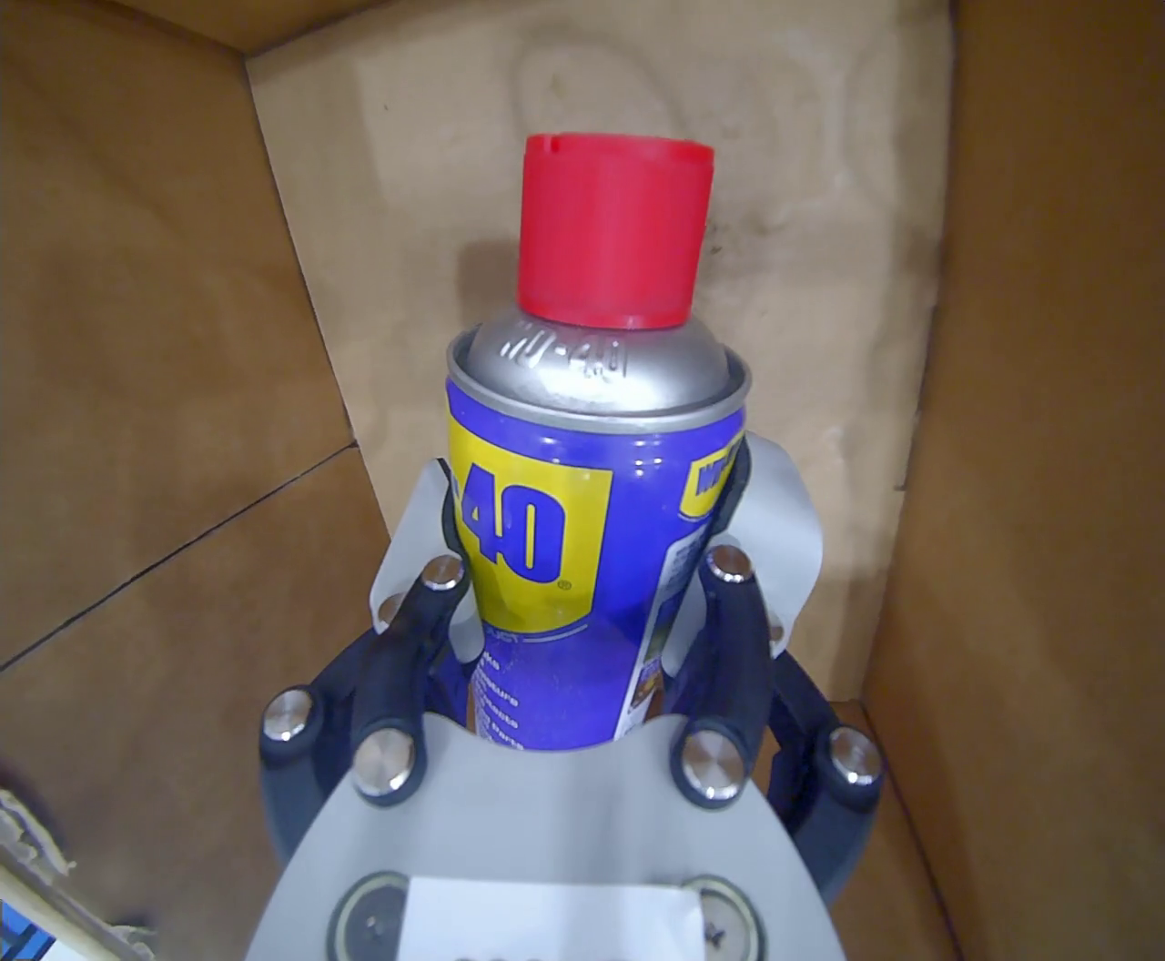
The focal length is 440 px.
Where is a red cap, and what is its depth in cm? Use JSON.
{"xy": [613, 237], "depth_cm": 6.8}
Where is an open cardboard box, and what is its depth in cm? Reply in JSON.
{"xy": [136, 319], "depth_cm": 11.0}
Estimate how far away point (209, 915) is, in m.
0.114
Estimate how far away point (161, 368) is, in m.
0.117
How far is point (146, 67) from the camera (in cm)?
10.6
